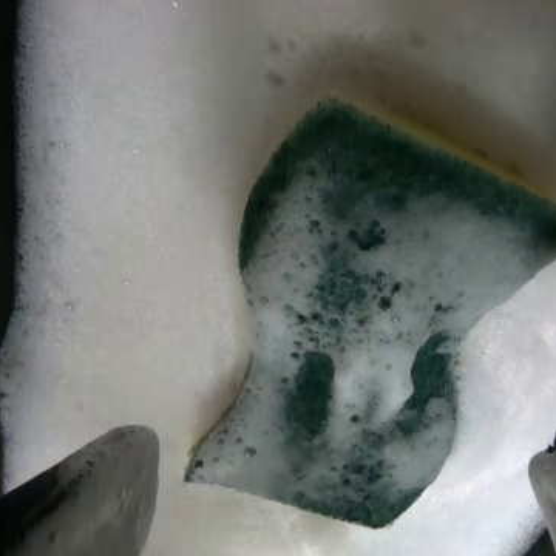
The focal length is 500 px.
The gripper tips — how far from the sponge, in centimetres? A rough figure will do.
5cm.

